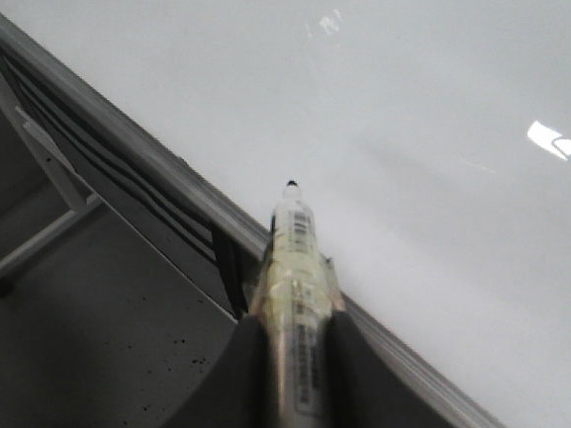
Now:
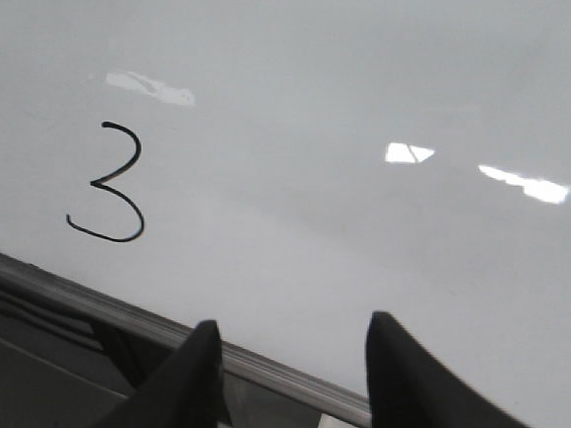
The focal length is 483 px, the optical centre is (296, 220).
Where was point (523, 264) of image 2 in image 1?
out of view
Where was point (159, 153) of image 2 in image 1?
[373, 67]
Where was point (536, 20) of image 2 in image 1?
out of view
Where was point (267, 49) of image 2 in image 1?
out of view
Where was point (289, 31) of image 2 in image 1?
out of view
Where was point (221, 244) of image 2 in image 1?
[414, 204]
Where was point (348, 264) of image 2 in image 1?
out of view
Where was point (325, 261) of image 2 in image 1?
[560, 271]
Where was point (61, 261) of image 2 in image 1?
[214, 165]
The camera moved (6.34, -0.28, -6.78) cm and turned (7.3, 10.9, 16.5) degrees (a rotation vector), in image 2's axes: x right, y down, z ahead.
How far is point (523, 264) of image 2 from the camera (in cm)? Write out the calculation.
Same point in image 1: out of view, so can't triangulate
Depth ~ 26.8 cm
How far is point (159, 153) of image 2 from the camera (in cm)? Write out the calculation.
Same point in image 1: (373, 67)
Lens distortion: small
Without the rotation = (373, 67) rotated by (-7.3, -10.9, -16.5) degrees = (244, 130)
Shift in x = 244 - 159 = 85 px
Pixels from centre = 244 - 296 = -52 px
Depth = (focal length * move right - pixels from centre * move ahead) / shift = (483 * 6.34 - (-52) * (-6.78)) / 85 = (3062.22 - 352.56) / 85 = 2709.66 / 85 = 31.9 cm
